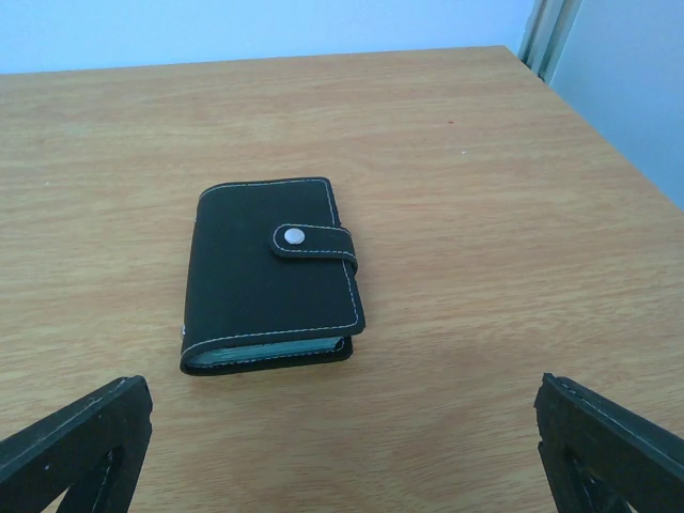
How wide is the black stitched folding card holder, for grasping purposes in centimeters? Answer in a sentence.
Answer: The true width of the black stitched folding card holder is 7.5 cm.
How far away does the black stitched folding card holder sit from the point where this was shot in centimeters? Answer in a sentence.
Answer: Along the camera's viewing axis, the black stitched folding card holder is 18.0 cm out.
